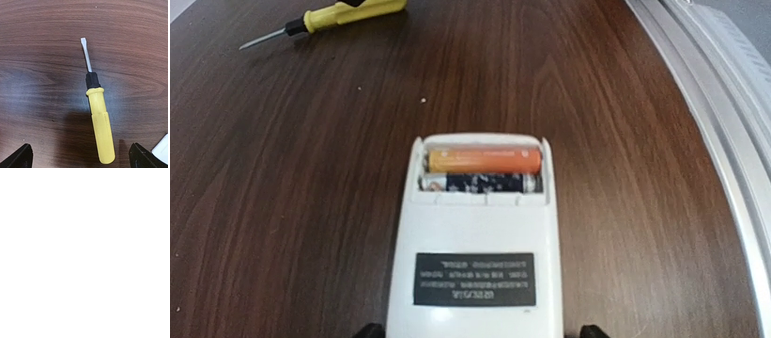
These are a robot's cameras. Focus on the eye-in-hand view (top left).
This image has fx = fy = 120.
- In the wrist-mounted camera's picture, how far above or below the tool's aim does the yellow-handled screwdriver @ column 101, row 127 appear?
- 0.4 cm up
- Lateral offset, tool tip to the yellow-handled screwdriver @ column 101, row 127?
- 2.0 cm right
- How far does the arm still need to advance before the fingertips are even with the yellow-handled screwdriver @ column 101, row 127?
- 2.7 cm
